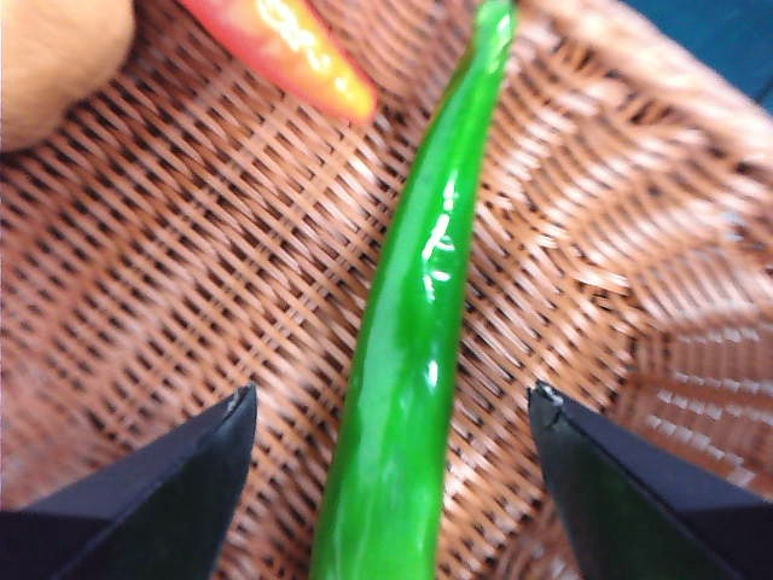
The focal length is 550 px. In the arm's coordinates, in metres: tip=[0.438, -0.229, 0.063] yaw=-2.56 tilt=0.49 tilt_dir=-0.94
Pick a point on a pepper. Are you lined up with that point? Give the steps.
Pepper: at (382, 502)
Going straight down, the gripper lands at: (396, 399)
Offset right in the image ≈ -0.003 m
Offset up in the image ≈ -0.025 m
Image right, in the arm's axes = (cos(yaw), sin(yaw)) = (cos(-2.56), sin(-2.56)) = (-0.836, -0.549)
Image up, in the arm's axes = (-sin(yaw), cos(yaw)) = (0.549, -0.836)
Move = offset right * image right + offset up * image up = -0.003 * (-0.836, -0.549) + (-0.025) * (0.549, -0.836) = (-0.011, 0.023) m
Goal = tip + move = (0.438, -0.229) + (-0.011, 0.023) = (0.427, -0.206) m
Distance to move = sqrt((-0.011)^2 + 0.023^2) = 0.025 m
Lined up (within 0.02 m)? 0.025 >= 0.02, so no
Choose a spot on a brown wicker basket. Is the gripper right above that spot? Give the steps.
Brown wicker basket: at (195, 228)
Going straight down, the gripper lands at: (396, 399)
Offset right in the image ≈ -0.066 m
Offset up in the image ≈ 0.051 m
Image right, in the arm's axes = (cos(yaw), sin(yaw)) = (cos(-2.56), sin(-2.56)) = (-0.836, -0.549)
Image up, in the arm's axes = (-sin(yaw), cos(yaw)) = (0.549, -0.836)
Move = offset right * image right + offset up * image up = -0.066 * (-0.836, -0.549) + 0.051 * (0.549, -0.836) = (0.083, -0.006) m
Goal = tip + move = (0.438, -0.229) + (0.083, -0.006) = (0.521, -0.235) m
Distance to move = sqrt(0.083^2 + (-0.006)^2) = 0.083 m
Lined up (within 0.02 m)? 0.083 >= 0.02, so no
